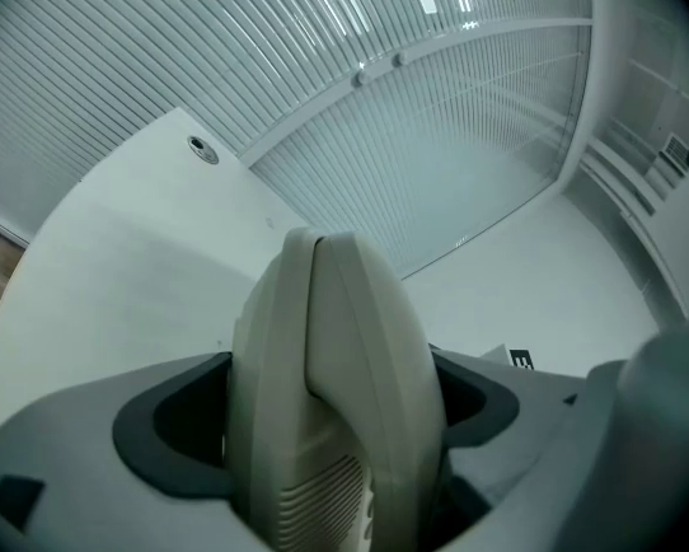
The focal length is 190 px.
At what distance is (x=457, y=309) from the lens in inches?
41.02

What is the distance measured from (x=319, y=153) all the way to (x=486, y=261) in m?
1.122

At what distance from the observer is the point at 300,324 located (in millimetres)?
87

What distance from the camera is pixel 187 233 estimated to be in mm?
158

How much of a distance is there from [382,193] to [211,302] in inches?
23.79

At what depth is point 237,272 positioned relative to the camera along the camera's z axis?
20.6 cm

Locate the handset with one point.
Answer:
(332, 394)

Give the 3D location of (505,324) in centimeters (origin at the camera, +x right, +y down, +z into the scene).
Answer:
(90.6, 28.8, 91.0)

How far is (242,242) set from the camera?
24.2cm

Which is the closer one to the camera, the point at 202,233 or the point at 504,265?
the point at 202,233

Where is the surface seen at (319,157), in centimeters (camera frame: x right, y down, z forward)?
(-6.1, -30.7, 44.0)

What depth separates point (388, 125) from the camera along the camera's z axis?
420mm

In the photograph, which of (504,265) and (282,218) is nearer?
(282,218)

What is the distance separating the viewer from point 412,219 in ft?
2.549

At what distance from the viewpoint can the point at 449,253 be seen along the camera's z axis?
1.127 meters

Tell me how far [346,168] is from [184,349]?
537 millimetres

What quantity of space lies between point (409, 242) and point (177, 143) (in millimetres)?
926
